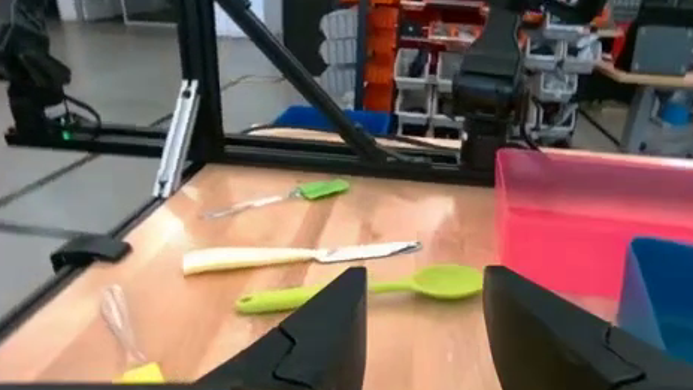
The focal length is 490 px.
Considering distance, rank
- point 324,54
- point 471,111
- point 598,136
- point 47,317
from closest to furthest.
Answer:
1. point 47,317
2. point 471,111
3. point 324,54
4. point 598,136

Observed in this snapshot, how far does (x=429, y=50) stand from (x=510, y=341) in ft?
7.012

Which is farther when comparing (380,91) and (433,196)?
(380,91)

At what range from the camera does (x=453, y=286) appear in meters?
0.389

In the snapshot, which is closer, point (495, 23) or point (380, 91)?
point (495, 23)

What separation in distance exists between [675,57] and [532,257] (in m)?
1.959

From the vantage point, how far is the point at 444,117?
2010 mm

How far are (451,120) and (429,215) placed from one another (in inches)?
63.30

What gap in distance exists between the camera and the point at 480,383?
31.0 centimetres

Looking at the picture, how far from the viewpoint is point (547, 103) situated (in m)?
2.077

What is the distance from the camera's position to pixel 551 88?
1997 millimetres

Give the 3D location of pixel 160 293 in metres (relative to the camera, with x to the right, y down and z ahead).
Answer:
(-0.145, 0.077, 0.389)

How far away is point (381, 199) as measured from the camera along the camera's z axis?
0.556 m

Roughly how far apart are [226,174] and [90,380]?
0.333m

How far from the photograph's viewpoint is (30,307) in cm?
36.9

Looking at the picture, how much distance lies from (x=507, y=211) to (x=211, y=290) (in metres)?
0.248

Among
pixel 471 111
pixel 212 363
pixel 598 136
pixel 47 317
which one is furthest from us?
pixel 598 136

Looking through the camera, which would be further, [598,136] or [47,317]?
[598,136]

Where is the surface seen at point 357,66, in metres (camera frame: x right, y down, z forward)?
(0.060, -0.639, 2.428)

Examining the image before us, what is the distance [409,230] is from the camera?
49.2cm

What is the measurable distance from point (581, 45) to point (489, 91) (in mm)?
1648

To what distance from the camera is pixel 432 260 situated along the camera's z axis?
44.3 cm

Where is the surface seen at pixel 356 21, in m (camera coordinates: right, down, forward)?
(0.051, -0.837, 2.357)
